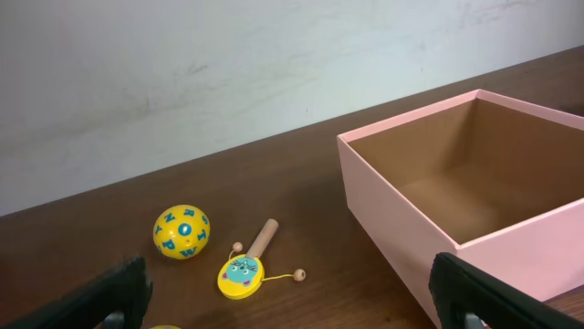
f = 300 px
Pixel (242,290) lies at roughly 294 millimeters from the camera.
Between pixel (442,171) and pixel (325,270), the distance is 210 millimeters.
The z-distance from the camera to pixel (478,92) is 351 millimeters.
